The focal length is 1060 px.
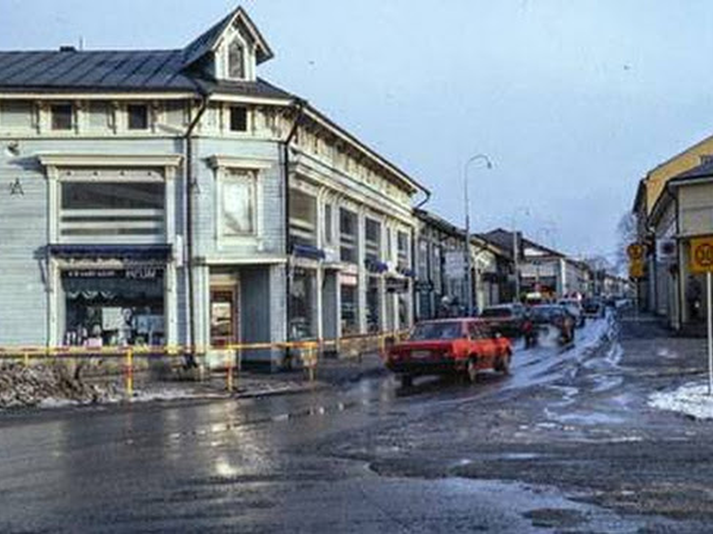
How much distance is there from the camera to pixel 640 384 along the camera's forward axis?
22796 mm

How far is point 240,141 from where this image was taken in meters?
31.2

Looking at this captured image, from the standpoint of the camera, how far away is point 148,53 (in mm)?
34982

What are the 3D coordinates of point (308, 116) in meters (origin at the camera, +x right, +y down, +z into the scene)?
(-1.54, -4.82, 33.89)

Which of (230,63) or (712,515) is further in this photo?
(230,63)

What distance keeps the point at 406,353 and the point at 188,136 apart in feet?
31.3

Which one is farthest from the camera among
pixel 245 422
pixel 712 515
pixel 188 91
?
pixel 188 91

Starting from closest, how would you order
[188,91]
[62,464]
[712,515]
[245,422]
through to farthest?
[712,515], [62,464], [245,422], [188,91]

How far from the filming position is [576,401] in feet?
62.9

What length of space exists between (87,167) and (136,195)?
1574 mm

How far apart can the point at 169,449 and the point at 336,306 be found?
25.1 m

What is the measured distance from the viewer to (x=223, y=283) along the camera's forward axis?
1248 inches

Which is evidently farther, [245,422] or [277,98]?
[277,98]

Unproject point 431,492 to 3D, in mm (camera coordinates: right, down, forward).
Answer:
(686, 2072, 9701)

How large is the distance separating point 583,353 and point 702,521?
29.3m

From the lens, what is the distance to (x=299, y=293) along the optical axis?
34055 millimetres

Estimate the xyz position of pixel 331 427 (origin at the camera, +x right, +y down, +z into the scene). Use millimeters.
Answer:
(-372, 2416, 15890)

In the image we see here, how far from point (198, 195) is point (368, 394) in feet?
32.4

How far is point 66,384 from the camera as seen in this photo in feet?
75.9

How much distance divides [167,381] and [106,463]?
16.4 metres

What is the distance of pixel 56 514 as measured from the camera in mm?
9056

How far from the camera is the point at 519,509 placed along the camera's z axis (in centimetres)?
875

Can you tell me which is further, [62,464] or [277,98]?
[277,98]
